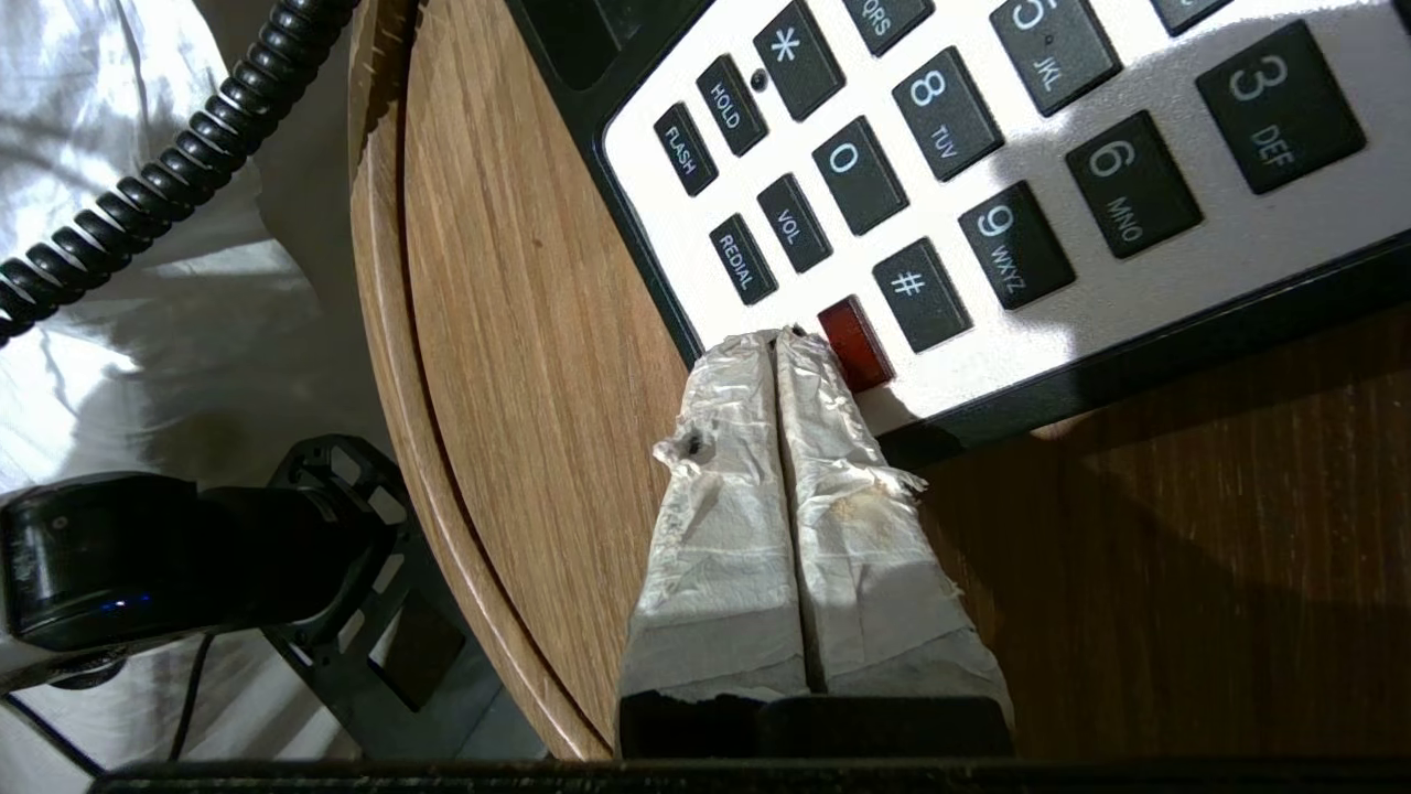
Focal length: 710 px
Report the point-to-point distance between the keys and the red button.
~32 mm
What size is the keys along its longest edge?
About 15 mm, I think.
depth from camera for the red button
Roughly 114 mm.
